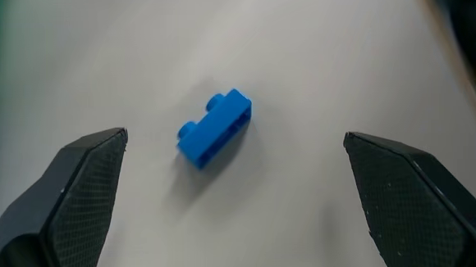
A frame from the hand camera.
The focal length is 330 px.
* **the studded blue block z-depth:** 128 mm
* **object length the studded blue block:** 34 mm
